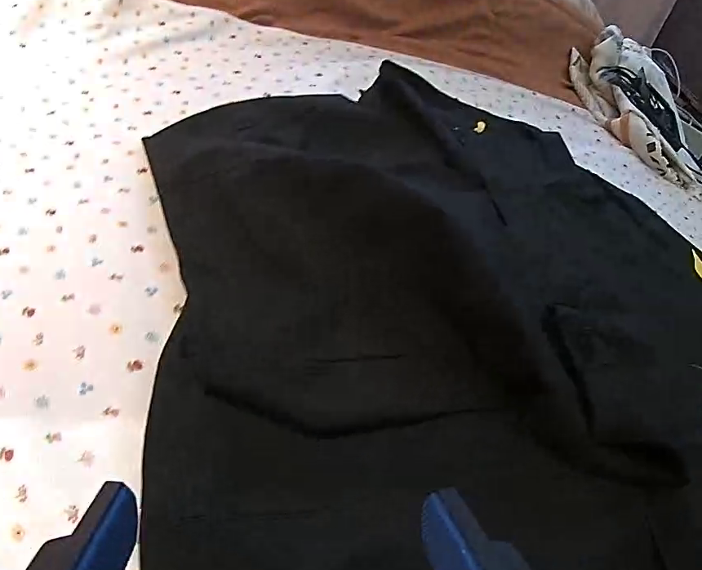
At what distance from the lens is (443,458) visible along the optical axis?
0.229 m

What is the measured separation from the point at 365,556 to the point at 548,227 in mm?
326

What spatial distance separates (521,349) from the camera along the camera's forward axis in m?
0.294

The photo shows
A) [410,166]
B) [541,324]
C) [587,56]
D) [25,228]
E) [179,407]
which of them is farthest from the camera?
[587,56]

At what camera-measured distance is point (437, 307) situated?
29.1 cm

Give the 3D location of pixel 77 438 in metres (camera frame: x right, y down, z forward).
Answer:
(-0.122, 0.067, 0.194)

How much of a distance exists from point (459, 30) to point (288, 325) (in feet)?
2.103

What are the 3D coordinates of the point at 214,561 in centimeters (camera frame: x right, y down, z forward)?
(-4.9, 10.3, 16.3)

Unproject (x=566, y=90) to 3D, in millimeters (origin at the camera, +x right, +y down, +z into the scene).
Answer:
(386, -351, 787)

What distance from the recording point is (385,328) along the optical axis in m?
0.270

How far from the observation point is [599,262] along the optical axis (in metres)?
0.409

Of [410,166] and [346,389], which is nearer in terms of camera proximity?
[346,389]

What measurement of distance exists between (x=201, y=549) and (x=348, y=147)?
318 millimetres

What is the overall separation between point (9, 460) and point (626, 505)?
333mm

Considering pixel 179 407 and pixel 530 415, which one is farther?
pixel 530 415

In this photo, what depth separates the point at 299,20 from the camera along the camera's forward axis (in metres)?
0.582

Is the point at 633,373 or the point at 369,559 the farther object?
the point at 633,373

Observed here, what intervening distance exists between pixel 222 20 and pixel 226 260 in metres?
0.391

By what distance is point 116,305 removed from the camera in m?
0.252

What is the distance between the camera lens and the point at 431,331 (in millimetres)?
280

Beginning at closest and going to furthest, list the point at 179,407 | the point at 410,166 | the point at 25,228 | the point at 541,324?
the point at 179,407, the point at 25,228, the point at 541,324, the point at 410,166

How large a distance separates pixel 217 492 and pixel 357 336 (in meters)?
0.111

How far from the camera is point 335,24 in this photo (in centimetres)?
60.6
